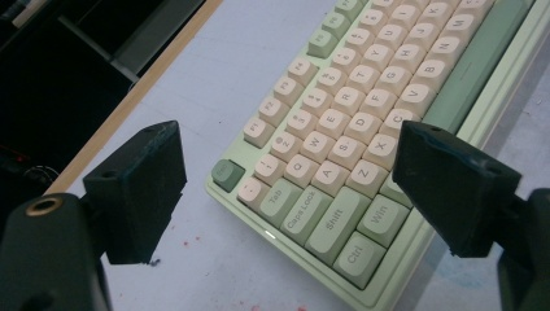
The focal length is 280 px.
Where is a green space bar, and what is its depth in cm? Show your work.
Pixel: (457, 96)
Edge pixels: (463, 53), (492, 70)
Size in pixels = √((492 − 463)² + (70 − 53)²) = 34 px
Real size ≈ 1.8 cm
Depth = focal length × real size ÷ size in pixels = 280 × 1.8 ÷ 34 = 14.8 cm
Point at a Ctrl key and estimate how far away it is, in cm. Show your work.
Pixel: (361, 254)
Edge pixels: (348, 278), (370, 240)
Size in pixels = √((370 − 348)² + (278 − 240)²) = 44 px
Real size ≈ 2.1 cm
Depth = focal length × real size ÷ size in pixels = 280 × 2.1 ÷ 44 = 13.4 cm
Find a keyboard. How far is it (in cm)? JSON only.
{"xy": [407, 60], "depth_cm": 17.6}
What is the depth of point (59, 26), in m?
1.253
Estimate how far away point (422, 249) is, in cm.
14.1
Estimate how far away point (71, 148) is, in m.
1.552
